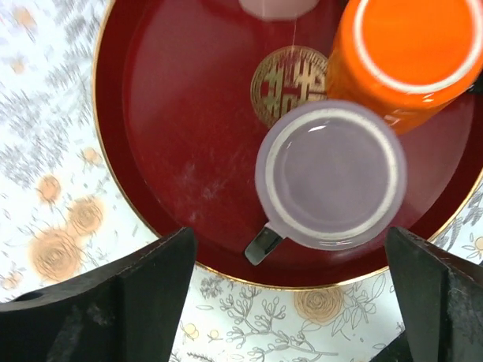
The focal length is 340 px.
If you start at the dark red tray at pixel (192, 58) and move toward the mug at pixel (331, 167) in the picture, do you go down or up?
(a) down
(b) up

a

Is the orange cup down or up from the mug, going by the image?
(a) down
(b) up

b

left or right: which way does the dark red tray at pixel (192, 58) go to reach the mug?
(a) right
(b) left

a

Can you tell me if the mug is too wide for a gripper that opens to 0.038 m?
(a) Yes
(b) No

a

